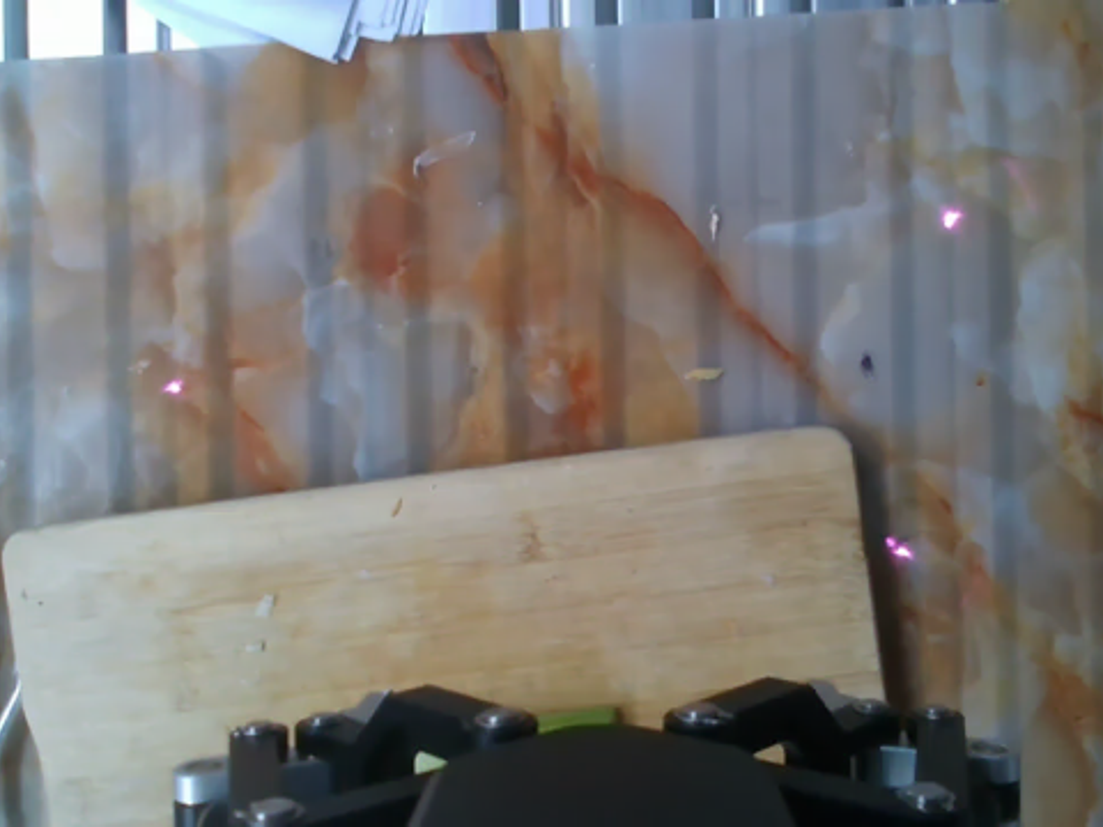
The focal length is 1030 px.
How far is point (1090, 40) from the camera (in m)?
0.423
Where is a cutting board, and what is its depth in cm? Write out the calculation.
Location: (453, 609)
Opposite edges: (24, 687), (868, 568)
Size in pixels = √((868 − 24)² + (687 − 568)²) = 852 px
Physical size ≈ 32.6 cm
Depth = focal length × physical size / size in pixels = 1030 × 32.6 / 852 = 39.4 cm
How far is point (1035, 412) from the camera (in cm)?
42.2
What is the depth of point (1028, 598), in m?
0.423
